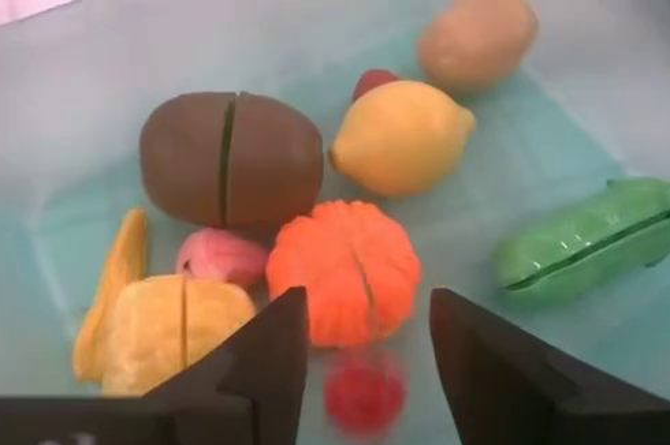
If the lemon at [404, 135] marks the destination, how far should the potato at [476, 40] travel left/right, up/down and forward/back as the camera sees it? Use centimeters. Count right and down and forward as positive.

-3.5, +4.5, -2.2

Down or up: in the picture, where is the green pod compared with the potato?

down

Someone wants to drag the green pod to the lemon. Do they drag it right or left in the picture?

left

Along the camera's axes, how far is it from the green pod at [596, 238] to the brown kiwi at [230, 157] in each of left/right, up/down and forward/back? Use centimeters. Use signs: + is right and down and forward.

-12.6, -2.6, -1.0

